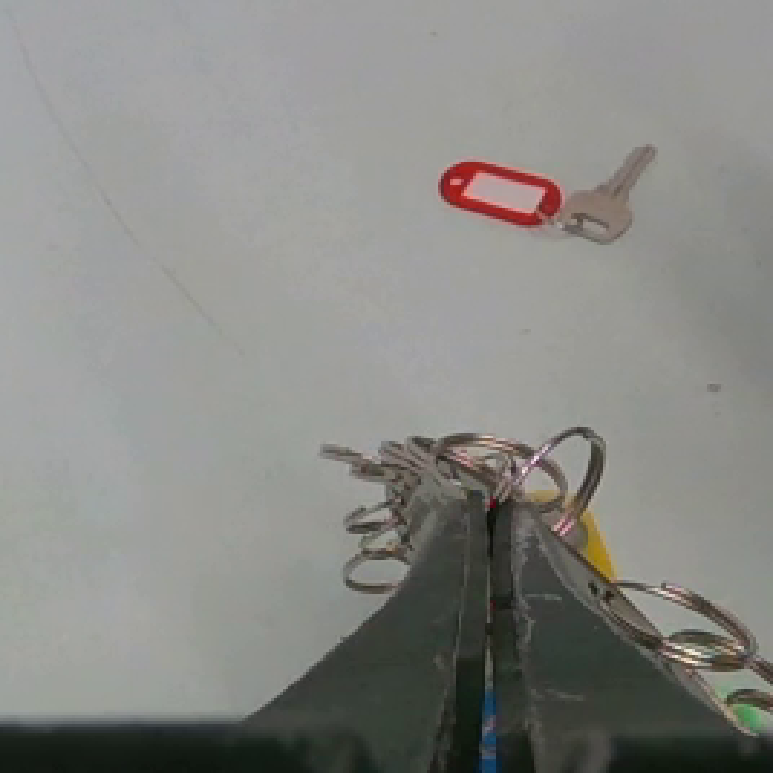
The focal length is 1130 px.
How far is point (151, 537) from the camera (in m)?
0.354
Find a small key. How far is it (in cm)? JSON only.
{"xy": [595, 217], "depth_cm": 41.7}
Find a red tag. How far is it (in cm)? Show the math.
Location: (500, 191)
Endpoints: (442, 176), (559, 210)
Span in pixels = sqrt((559 - 442)**2 + (210 - 176)**2) = 122 px
Physical span ~ 4.9 cm
Depth = focal length * physical span / span in pixels = 1130 * 4.9 / 122 = 45.4 cm
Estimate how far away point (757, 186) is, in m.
0.422
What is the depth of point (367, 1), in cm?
50.8
